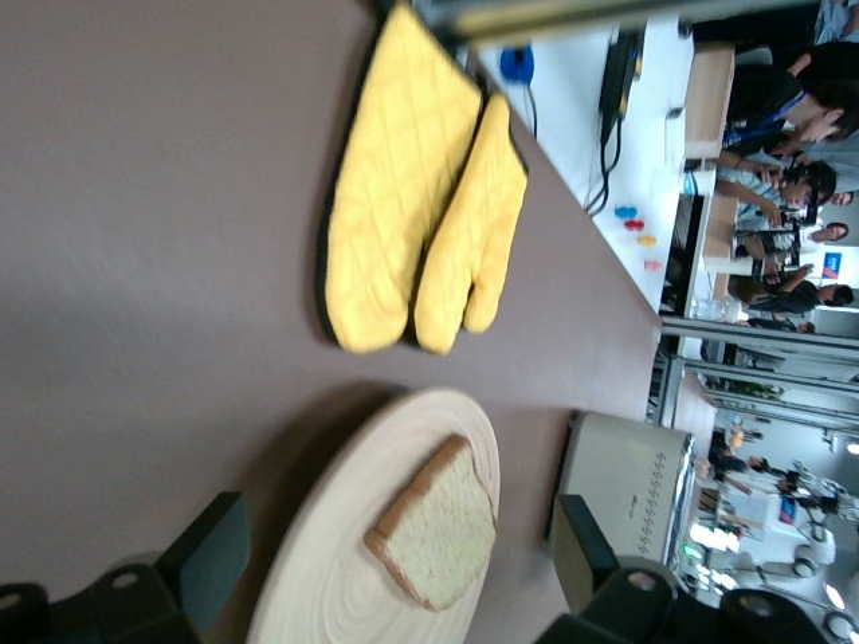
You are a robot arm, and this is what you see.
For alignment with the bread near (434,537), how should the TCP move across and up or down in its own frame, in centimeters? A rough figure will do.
right 1, down 13
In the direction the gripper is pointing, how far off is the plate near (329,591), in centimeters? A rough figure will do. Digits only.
19
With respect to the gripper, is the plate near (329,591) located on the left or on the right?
left
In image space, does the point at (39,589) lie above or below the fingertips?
below
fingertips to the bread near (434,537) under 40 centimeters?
yes
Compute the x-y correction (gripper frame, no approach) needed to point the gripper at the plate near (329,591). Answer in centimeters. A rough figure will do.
left 6, down 14
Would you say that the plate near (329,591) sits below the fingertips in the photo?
yes
